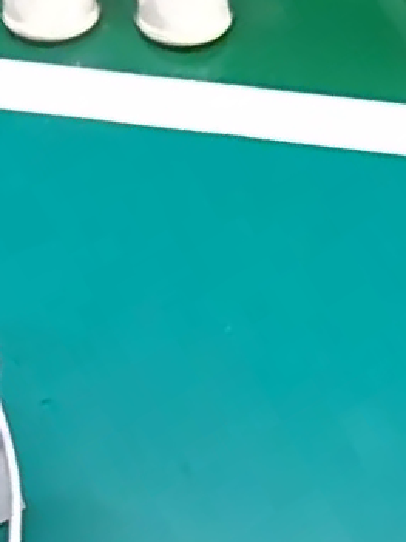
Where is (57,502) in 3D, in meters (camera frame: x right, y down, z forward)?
(-0.060, 0.096, 0.394)

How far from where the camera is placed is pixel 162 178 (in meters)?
0.512

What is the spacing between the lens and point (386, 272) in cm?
48.3

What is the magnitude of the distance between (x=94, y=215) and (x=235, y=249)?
76mm

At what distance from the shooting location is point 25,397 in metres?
0.430

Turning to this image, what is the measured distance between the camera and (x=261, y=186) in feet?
1.667

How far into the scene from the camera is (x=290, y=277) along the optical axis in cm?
48.8

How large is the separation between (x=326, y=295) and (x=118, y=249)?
0.110 meters

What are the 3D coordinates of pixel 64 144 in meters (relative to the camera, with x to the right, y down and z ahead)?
(-0.074, -0.067, 0.521)

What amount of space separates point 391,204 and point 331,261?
45 millimetres

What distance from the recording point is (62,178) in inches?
20.19

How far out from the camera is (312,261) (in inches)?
19.29

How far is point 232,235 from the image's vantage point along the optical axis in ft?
1.640

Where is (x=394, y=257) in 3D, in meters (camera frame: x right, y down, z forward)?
(0.099, -0.007, 0.486)

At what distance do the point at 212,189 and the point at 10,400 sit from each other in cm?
15.9

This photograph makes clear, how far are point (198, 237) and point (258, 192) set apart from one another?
0.040m

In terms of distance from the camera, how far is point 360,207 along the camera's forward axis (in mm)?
496
